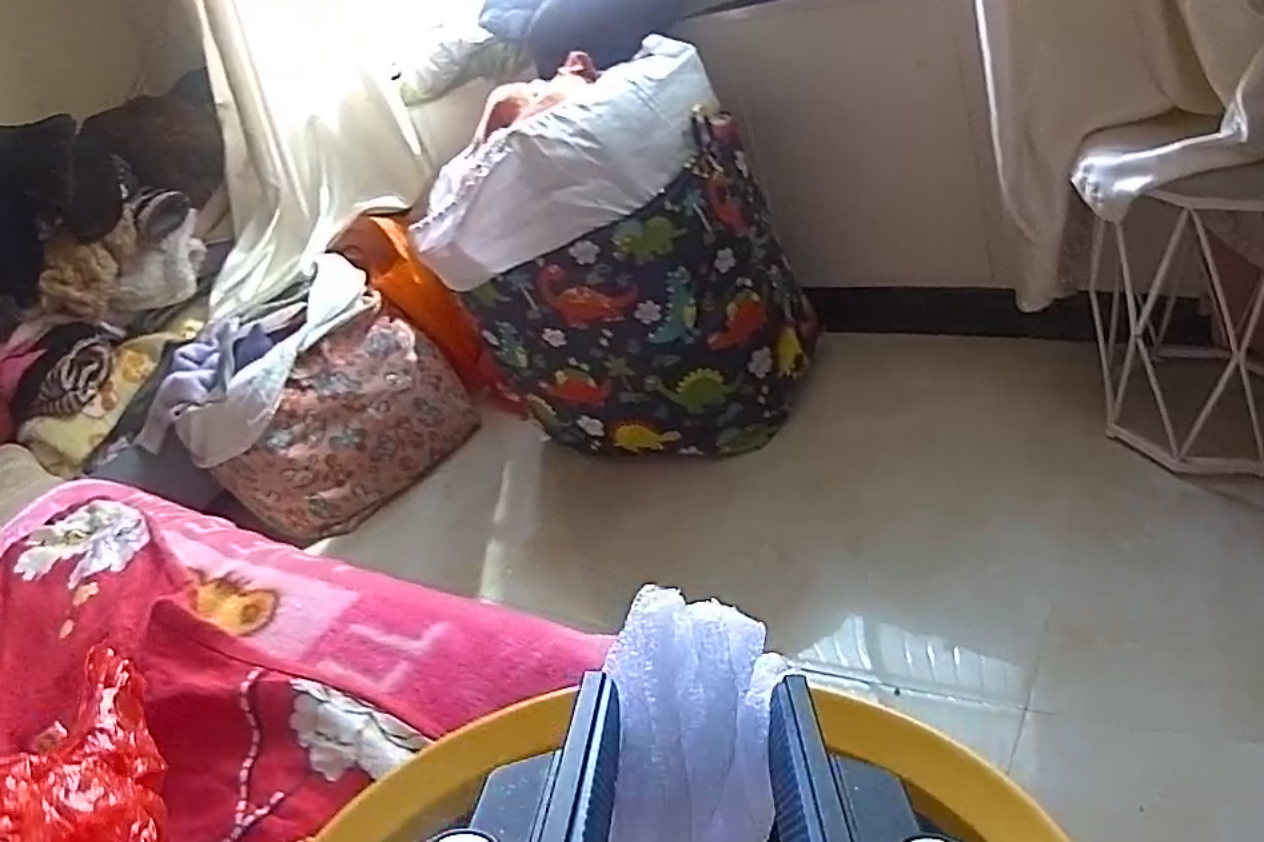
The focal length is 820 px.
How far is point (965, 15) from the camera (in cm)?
103.1
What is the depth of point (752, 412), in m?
1.305
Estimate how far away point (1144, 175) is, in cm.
79.4
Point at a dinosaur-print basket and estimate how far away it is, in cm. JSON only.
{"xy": [666, 330], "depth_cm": 117.7}
